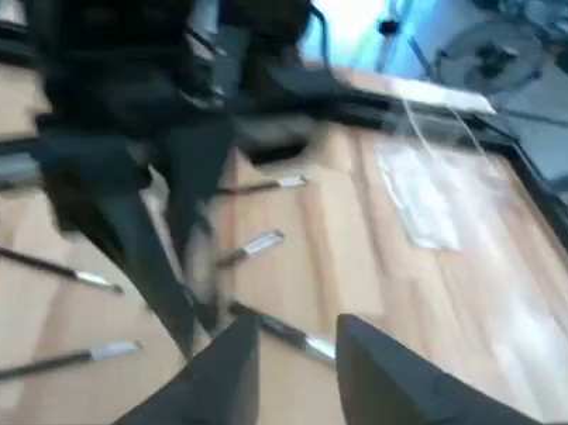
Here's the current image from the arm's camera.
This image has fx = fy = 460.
I'd like the distance from the camera to the dark handle @ (78, 358). Say it as you would aloud.
Answer:
thirty-two centimetres
Vertically, in the tool's frame, how far is it from the tool tip's line to the dark handle @ (78, 358)? Say it as you would aloud.
Answer:
down twelve centimetres
The dark handle @ (78, 358) is to the right of the end effector, true? Write 1 for yes and 0 for no.
Answer:
0
